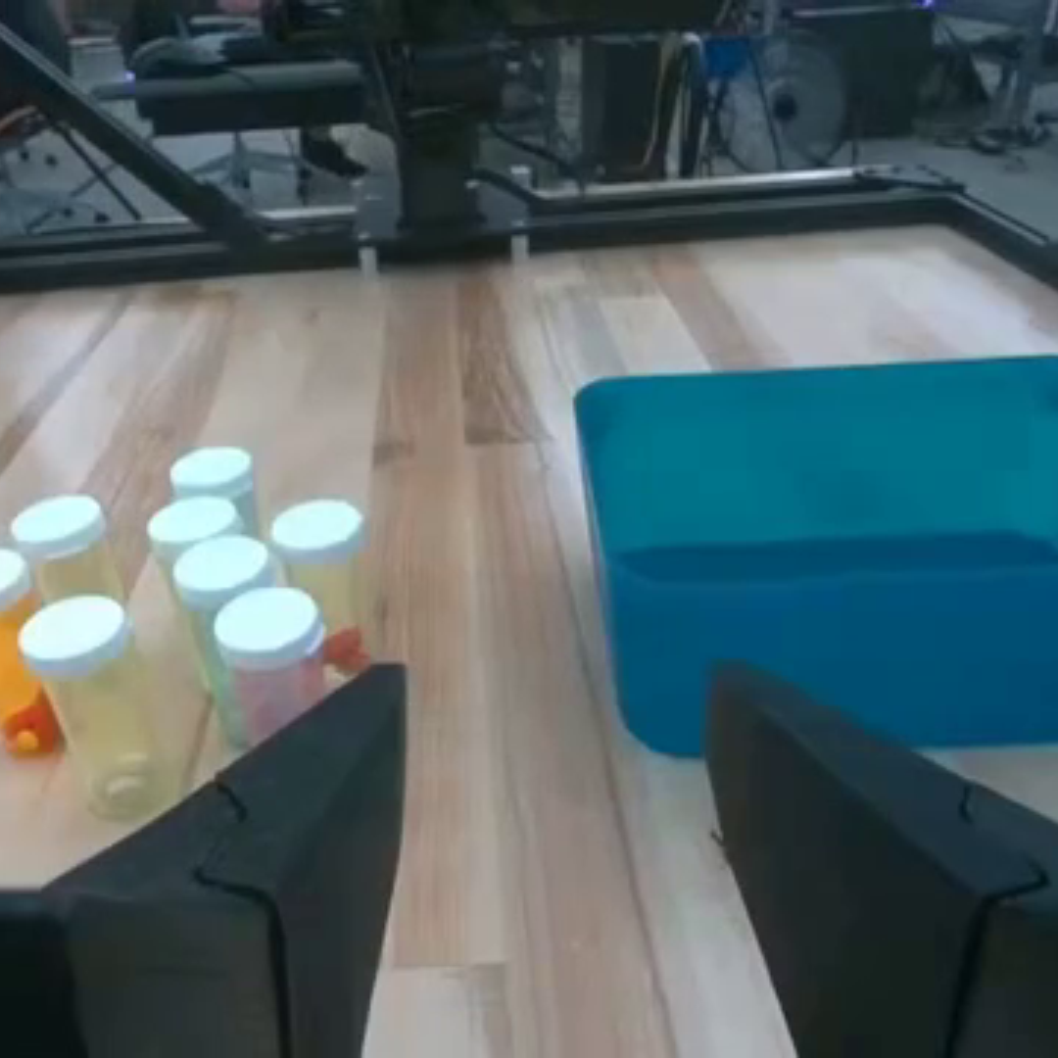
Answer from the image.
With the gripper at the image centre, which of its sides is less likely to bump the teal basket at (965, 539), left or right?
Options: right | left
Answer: left
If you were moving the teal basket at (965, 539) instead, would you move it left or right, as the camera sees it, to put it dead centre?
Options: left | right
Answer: left
